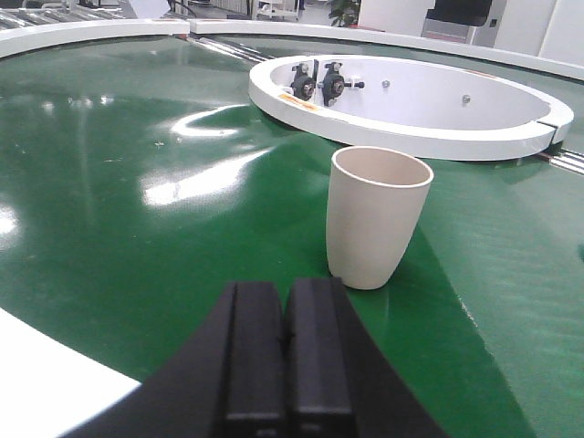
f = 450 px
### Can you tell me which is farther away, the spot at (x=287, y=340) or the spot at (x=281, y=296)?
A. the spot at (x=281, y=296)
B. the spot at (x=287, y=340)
A

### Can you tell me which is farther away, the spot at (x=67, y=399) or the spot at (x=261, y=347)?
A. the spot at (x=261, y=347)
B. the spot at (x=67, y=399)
B

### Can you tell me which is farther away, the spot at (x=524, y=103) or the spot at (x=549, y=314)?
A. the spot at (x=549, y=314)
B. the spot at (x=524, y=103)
B

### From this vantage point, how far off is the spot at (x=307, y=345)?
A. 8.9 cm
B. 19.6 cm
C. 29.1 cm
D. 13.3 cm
A

